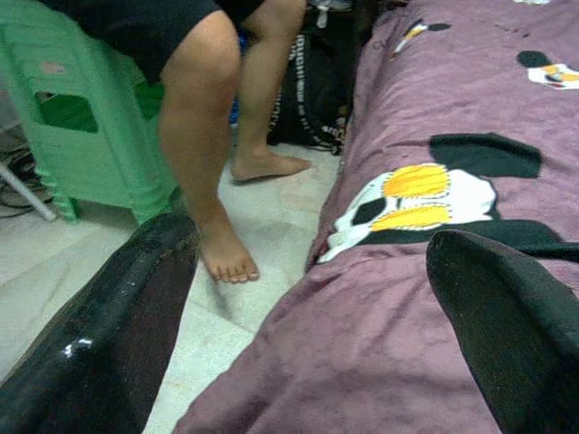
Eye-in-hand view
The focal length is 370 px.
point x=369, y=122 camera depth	52.8 cm
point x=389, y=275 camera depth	24.9 cm
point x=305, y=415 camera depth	21.2 cm
